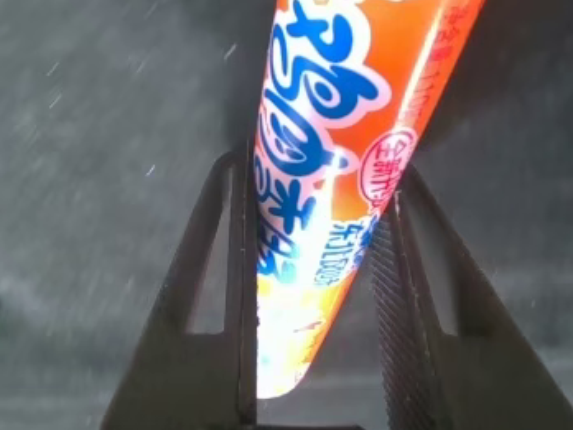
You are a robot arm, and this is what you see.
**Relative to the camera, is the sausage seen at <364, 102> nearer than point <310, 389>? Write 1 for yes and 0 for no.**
1

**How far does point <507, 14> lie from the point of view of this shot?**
9.2cm

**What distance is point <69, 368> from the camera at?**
22.0cm

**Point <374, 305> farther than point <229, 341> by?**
9.9cm

